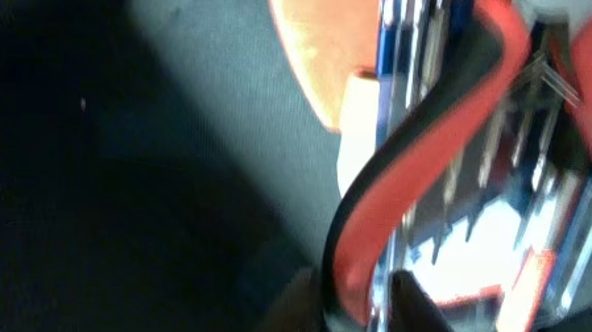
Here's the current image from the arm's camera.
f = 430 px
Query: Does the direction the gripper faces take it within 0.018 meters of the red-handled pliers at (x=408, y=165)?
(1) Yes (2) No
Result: 2
